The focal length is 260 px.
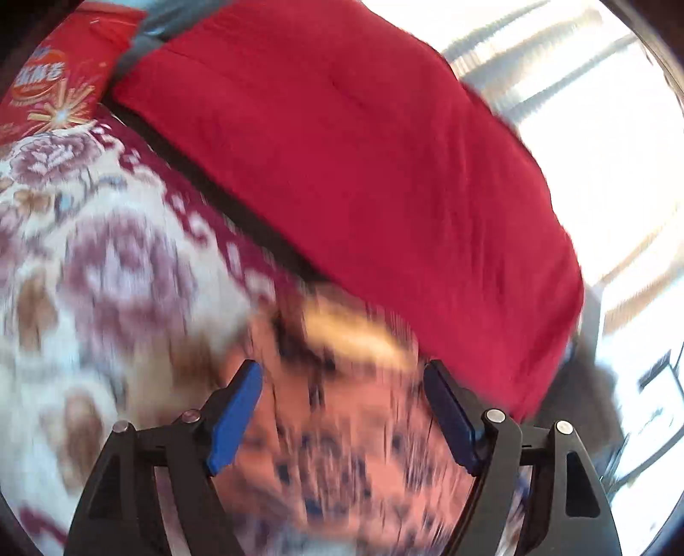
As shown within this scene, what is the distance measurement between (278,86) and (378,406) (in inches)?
18.42

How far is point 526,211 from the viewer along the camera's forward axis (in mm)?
455

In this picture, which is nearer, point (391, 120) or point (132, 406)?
point (132, 406)

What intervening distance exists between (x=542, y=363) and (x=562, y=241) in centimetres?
32.6

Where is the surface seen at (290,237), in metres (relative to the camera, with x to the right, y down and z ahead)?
(-0.071, -0.082, 0.365)

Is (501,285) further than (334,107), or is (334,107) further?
(501,285)

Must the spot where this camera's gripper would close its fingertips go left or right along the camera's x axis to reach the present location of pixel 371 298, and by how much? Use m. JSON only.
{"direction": "right", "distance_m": 0.048}

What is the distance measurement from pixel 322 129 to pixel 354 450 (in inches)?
16.36

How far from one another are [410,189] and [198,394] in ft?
1.33

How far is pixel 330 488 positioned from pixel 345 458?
0.03 metres

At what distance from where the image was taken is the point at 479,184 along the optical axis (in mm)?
425

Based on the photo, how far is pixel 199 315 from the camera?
20.6 centimetres

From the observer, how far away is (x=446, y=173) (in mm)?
408

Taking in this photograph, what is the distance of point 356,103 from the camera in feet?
1.17

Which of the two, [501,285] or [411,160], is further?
[501,285]

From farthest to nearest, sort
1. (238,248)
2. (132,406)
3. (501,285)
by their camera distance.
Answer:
1. (501,285)
2. (238,248)
3. (132,406)

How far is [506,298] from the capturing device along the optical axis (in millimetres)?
473

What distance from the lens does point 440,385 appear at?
0.312ft

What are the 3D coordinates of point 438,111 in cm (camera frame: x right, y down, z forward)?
(19.1, -35.4, 39.1)

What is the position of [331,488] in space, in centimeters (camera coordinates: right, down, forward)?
(-0.6, 13.7, 14.9)

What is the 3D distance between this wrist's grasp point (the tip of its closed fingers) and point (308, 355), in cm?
9.5

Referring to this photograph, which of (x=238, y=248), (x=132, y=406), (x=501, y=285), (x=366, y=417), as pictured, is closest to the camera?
(x=132, y=406)

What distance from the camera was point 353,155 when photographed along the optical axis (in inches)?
14.47

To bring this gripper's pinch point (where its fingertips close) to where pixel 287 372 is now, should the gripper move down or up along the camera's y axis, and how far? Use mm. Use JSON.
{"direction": "down", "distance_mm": 27}

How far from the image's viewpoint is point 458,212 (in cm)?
42.3

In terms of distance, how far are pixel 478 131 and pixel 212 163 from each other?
51.7 cm

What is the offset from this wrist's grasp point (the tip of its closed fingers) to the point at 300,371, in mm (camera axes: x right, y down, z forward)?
(-32, 28, 75)
